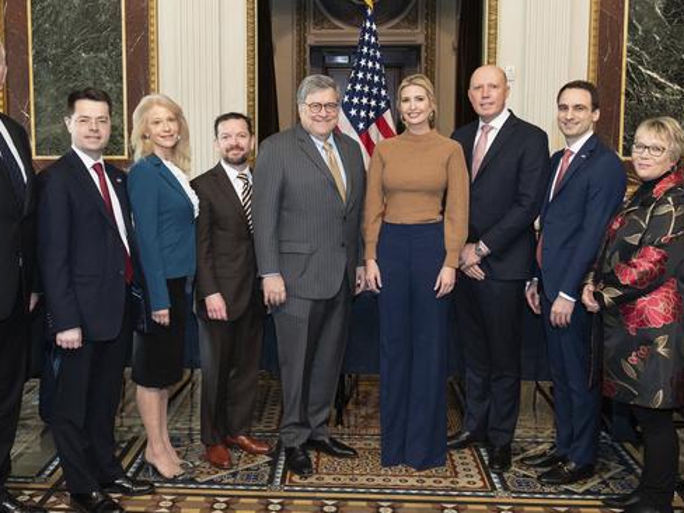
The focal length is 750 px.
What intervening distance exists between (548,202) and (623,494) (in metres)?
1.19

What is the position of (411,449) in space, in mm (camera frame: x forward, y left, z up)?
(3161, -291, -808)

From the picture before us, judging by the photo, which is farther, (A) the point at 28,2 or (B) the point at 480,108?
(A) the point at 28,2

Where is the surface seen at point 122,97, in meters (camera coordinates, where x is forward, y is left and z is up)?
(5.78, 1.69, 1.23)

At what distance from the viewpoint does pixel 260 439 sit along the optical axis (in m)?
3.57

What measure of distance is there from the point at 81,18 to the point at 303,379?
394 centimetres

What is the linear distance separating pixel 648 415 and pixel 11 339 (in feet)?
7.20

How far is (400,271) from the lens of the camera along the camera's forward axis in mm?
3049

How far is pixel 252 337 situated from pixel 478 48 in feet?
12.8

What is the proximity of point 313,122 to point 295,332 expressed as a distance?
0.86 m

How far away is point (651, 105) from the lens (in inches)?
225

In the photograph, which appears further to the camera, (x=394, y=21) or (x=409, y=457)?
(x=394, y=21)

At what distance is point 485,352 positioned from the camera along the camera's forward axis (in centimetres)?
330

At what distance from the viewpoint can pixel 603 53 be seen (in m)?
5.69

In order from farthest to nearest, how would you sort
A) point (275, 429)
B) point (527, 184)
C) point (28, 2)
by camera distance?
1. point (28, 2)
2. point (275, 429)
3. point (527, 184)

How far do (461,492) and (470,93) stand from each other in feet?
5.43

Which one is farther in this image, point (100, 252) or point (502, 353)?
point (502, 353)

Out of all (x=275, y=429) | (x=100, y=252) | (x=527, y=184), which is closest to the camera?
(x=100, y=252)

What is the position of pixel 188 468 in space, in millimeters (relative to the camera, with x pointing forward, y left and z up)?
(3209, 656, -908)

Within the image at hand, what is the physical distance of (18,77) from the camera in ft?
19.0

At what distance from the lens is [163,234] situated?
2850 mm

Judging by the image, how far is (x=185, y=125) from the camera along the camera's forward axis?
2977 millimetres

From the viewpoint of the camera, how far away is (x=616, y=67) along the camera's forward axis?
569 cm
